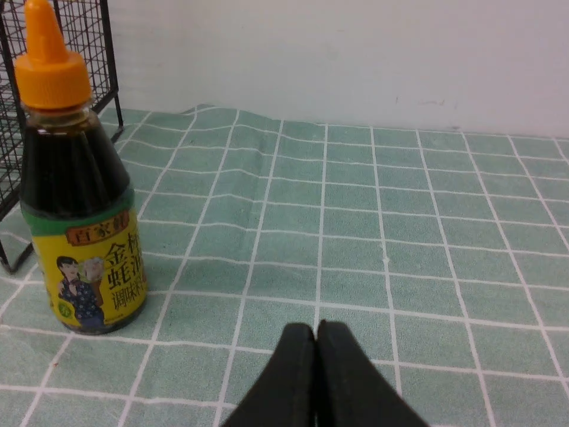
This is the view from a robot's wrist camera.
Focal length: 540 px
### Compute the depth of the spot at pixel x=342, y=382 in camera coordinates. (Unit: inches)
The spot at pixel x=342, y=382 sits about 3.4 in away.

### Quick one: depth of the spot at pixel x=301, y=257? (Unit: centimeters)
Maybe 40.4 cm.

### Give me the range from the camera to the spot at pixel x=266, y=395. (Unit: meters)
Depth: 0.084 m.

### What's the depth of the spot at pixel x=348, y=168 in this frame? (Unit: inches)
About 20.5 in.

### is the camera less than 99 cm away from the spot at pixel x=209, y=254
Yes

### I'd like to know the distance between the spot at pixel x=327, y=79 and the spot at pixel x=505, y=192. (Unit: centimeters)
I get 21.8 cm.

